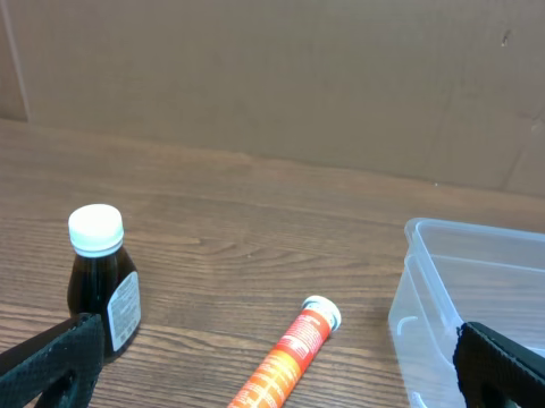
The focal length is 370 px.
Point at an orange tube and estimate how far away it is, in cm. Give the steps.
Pixel: (294, 351)
Endpoints: (272, 349), (304, 372)
Size in pixels = sqrt((304 - 272)^2 + (372 - 349)^2) = 39 px
True size: about 2.7 cm
Distance from the camera = focal length * true size / size in pixels = 370 * 2.7 / 39 = 25.6 cm
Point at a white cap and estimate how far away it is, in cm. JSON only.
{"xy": [97, 230], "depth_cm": 21.4}
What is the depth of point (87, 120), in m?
0.604
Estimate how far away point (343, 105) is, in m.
0.570
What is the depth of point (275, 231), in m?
0.432
